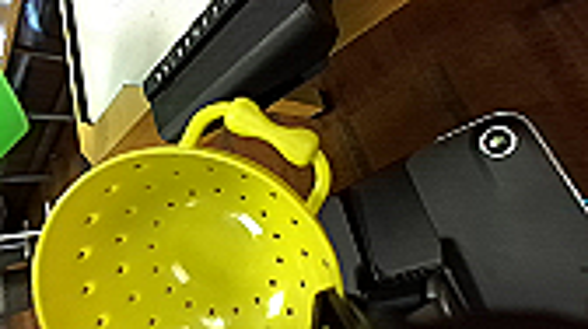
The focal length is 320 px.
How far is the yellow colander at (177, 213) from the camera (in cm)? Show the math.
Real size ≈ 13.3 cm
Endpoints: (54, 213), (316, 213)
Size in the image = 316 - 54 = 262 px
Depth = focal length × real size / size in the image = 320 × 13.3 / 262 = 16.2 cm
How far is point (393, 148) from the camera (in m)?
0.970
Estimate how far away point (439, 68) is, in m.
0.882
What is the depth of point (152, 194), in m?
0.173
